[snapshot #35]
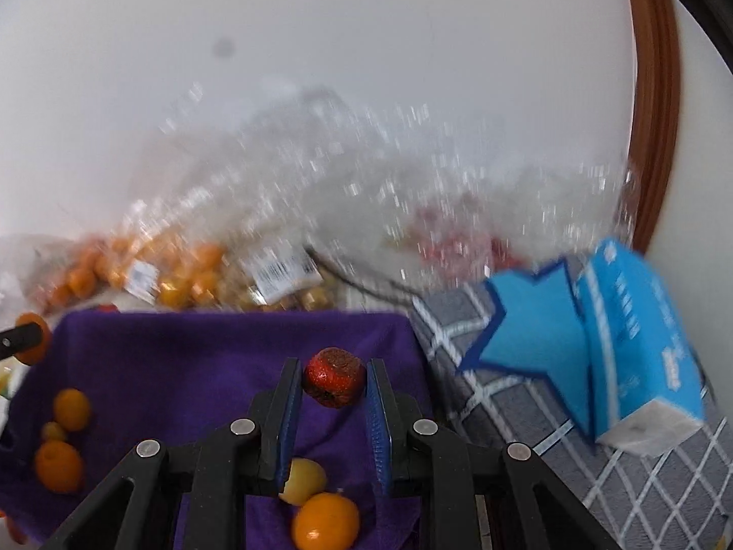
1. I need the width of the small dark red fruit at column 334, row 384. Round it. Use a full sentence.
To grasp the small dark red fruit at column 334, row 384, the gripper must open about 1 in.
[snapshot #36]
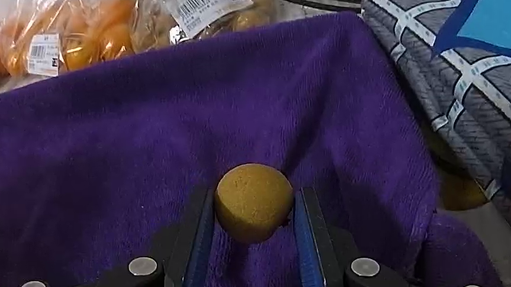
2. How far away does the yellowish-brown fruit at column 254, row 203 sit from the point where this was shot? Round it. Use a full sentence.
The estimated depth of the yellowish-brown fruit at column 254, row 203 from the camera is 4 in.
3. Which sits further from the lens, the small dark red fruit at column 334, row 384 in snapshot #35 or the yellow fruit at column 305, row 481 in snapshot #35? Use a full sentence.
Between the yellow fruit at column 305, row 481 in snapshot #35 and the small dark red fruit at column 334, row 384 in snapshot #35, the one lying at greater depth is the yellow fruit.
